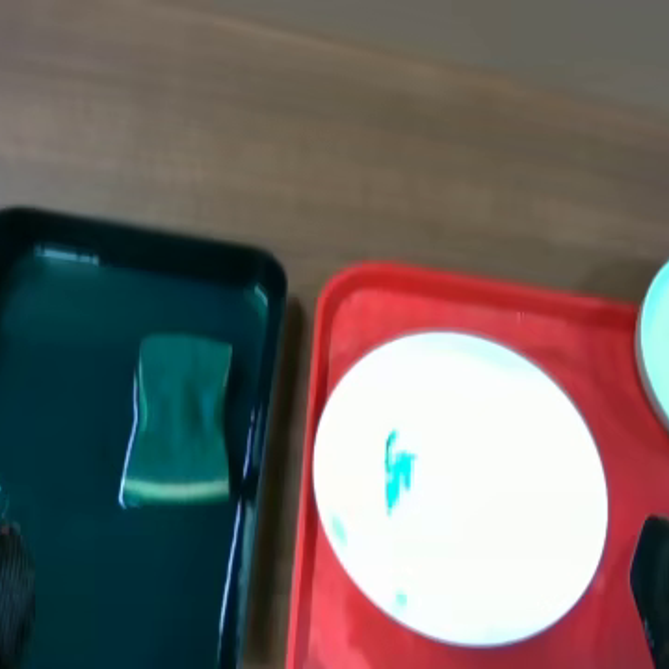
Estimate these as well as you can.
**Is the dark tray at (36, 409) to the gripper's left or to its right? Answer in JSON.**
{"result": "left"}

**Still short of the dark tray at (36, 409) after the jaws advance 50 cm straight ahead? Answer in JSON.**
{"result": false}

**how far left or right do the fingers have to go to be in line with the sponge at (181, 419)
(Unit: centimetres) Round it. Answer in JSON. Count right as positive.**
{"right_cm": -8}

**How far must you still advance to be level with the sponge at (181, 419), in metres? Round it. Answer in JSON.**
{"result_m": 0.21}

